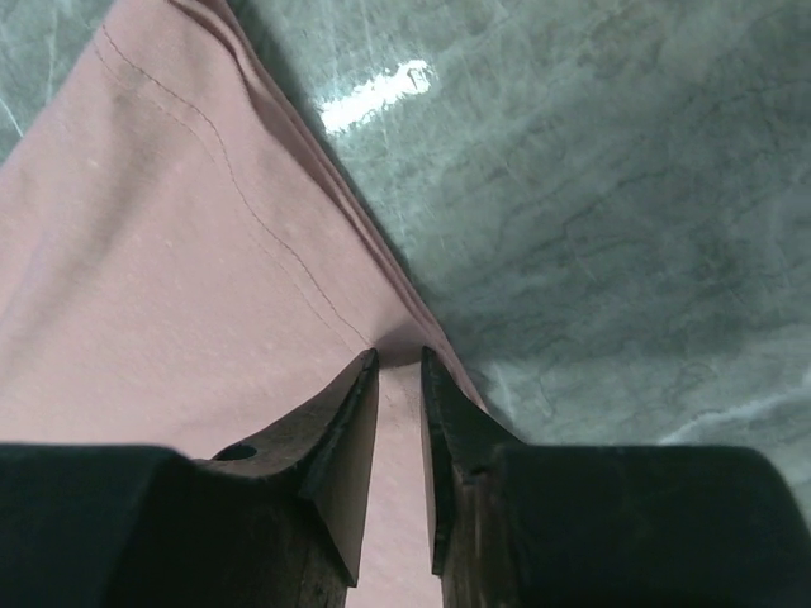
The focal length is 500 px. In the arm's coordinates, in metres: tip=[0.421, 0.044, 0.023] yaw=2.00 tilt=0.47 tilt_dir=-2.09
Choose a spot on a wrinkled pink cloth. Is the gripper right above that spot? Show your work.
Wrinkled pink cloth: pixel (195, 271)
Where the gripper would land: (403, 354)
Error right in the picture ≈ -0.069 m
Error up in the picture ≈ 0.020 m
Picture right, in the arm's axes = (cos(yaw), sin(yaw)) = (cos(2.00), sin(2.00)) = (-0.416, 0.909)
Picture up, in the arm's axes = (-sin(yaw), cos(yaw)) = (-0.909, -0.416)
Move = error right · picture right + error up · picture up = -0.069 · (-0.416, 0.909) + 0.020 · (-0.909, -0.416) = (0.011, -0.071) m
New position = tip + move = (0.421, 0.044) + (0.011, -0.071) = (0.432, -0.027) m
Length of the move = √(0.011² + (-0.071)²) = 0.072 m
Lined up (within 0.02 m)? 0.072 ≥ 0.02, so no
